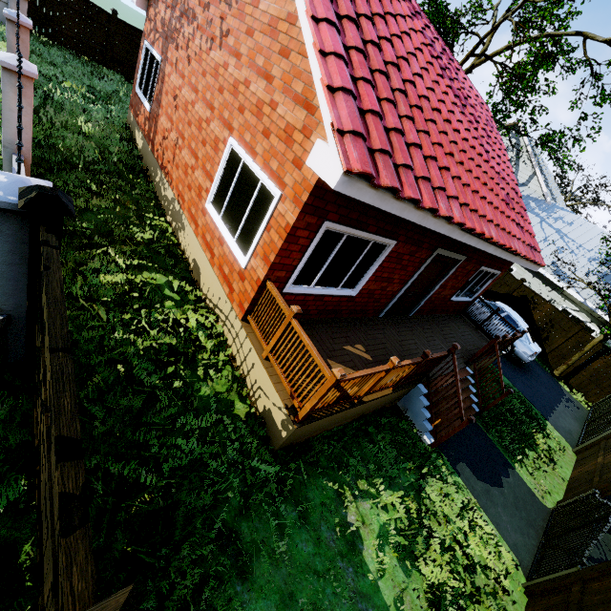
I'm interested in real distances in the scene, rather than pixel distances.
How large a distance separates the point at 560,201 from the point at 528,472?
91.1 feet

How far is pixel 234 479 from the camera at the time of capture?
12.9ft

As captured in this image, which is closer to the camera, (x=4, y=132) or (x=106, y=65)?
(x=4, y=132)

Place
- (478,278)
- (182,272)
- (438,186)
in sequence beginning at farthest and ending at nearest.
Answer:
(478,278) > (182,272) > (438,186)

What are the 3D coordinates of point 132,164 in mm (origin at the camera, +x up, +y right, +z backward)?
(3911, -4812, -8484)

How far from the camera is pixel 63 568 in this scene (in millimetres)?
1155

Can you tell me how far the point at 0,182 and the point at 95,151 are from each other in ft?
24.1

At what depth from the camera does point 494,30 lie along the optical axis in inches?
579

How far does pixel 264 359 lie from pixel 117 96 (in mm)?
14034

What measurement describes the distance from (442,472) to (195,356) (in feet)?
17.1

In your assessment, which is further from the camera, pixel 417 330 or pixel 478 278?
pixel 478 278

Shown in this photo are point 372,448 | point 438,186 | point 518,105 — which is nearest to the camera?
point 438,186

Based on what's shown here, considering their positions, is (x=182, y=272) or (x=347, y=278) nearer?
(x=347, y=278)

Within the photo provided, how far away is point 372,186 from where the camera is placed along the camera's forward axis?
355 cm

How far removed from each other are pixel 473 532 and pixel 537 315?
47.5ft

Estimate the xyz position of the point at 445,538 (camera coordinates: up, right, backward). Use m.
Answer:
(-3.82, 2.29, -5.00)

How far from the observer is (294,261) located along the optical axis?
15.7 ft

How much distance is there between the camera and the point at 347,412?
503 centimetres

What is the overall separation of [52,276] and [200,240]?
4.44m

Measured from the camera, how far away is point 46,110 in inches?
328

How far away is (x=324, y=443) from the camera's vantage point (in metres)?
5.07

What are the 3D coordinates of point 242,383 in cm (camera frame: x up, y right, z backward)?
(-130, -106, -511)

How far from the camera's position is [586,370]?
14.6m
